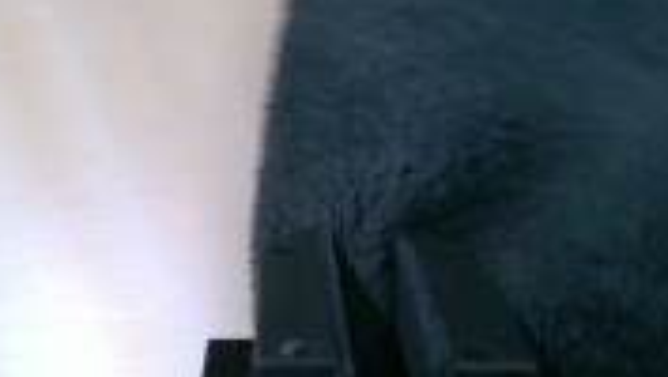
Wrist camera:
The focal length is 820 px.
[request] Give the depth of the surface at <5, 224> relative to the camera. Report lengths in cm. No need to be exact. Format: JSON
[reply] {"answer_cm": 15}
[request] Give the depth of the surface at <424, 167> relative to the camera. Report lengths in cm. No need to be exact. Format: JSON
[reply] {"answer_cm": 13}
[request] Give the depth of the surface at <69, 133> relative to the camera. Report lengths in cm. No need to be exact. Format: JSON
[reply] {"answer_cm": 16}
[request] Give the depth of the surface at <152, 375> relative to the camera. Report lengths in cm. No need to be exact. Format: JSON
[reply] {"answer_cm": 14}
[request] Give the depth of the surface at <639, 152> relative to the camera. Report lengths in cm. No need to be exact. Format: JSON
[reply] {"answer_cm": 13}
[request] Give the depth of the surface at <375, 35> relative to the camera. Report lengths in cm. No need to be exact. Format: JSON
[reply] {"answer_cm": 15}
